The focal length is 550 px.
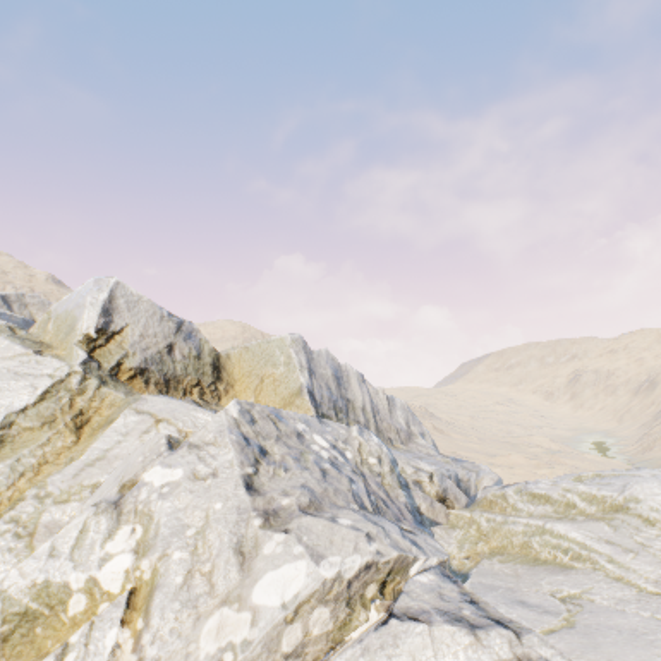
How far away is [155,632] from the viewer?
21.3 ft

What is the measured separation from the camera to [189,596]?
6.86 meters

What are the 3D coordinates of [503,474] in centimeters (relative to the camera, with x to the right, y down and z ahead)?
(1577, 1337, 4755)

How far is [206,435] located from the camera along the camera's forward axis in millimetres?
9723

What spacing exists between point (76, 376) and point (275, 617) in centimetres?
1177

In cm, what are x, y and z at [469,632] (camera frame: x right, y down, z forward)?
(144, 315, 525)

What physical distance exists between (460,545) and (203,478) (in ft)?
26.6

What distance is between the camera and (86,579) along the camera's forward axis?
7.62 m

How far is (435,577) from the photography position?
6.65m

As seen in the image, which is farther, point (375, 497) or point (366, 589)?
point (375, 497)

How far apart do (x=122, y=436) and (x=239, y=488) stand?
6.92 meters

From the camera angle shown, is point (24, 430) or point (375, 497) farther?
point (24, 430)

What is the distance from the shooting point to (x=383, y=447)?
49.6 ft

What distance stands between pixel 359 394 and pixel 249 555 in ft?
53.9

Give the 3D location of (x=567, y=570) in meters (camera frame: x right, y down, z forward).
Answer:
(4.81, 4.93, 10.32)

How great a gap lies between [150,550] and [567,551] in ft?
28.0

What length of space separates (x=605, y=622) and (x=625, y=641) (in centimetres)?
74

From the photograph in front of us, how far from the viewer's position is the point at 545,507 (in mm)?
13651

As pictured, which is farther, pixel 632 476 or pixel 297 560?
pixel 632 476

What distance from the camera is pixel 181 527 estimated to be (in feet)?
26.2

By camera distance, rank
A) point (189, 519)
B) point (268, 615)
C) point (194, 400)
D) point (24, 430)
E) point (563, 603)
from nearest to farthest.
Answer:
point (268, 615) → point (189, 519) → point (563, 603) → point (24, 430) → point (194, 400)

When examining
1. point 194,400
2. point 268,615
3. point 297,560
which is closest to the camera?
point 268,615

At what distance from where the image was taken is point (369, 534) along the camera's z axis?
7.85 metres
